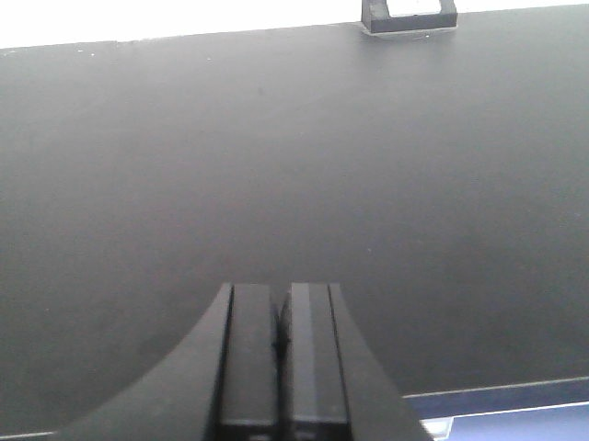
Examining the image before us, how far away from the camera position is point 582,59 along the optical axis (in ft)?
2.048

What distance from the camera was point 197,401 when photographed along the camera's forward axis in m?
0.070

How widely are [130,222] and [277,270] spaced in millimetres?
140

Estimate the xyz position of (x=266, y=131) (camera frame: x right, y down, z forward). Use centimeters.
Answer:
(-2.0, -7.7, 50.7)

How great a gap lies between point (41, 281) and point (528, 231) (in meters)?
0.359

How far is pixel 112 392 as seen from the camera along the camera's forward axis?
253 mm

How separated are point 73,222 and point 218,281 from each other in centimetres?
15.5

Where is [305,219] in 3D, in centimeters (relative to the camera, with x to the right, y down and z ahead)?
(1.7, 1.6, 37.0)

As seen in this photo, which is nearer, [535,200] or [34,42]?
[535,200]

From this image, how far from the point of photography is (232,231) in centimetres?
36.3

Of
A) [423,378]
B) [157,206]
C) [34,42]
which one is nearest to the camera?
[423,378]

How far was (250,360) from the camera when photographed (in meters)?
0.088

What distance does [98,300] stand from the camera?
11.99 inches

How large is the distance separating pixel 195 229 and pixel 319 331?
0.285 meters

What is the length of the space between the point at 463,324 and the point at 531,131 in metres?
0.283

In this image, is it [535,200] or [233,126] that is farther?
[233,126]

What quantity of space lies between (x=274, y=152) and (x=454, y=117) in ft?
0.672

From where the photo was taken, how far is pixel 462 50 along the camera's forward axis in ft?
2.266

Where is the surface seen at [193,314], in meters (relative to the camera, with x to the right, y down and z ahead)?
(-0.057, 0.073, 0.289)

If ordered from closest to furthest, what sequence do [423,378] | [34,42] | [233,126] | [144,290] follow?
[423,378] → [144,290] → [233,126] → [34,42]

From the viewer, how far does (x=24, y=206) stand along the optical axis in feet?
1.376

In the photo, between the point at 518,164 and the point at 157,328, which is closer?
the point at 157,328

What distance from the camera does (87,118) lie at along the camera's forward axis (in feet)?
1.856
